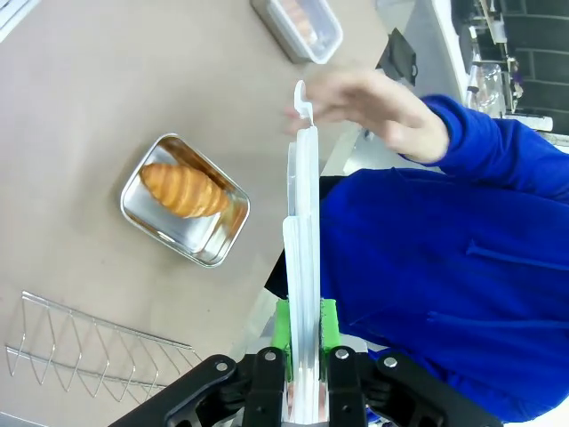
Q1. I'd like to know the width of the golden roll seen at (182, 189). (Unit: inches) Answer in a sentence.
A1. The golden roll seen at (182, 189) measures 2.9 inches across.

Q2. Work out how far the open steel container seen at (188, 233) is from the camera's viewpoint. (Unit: inches) Answer in a sentence.
A2. Along the camera's viewing axis, the open steel container seen at (188, 233) is 19.1 inches out.

Q3. What distance separates the open steel container seen at (188, 233) from the golden roll seen at (182, 189) (inches)? Answer in a sentence.
A3. In the real scene, the open steel container seen at (188, 233) and the golden roll seen at (182, 189) are separated by 3.5 inches, point to point.

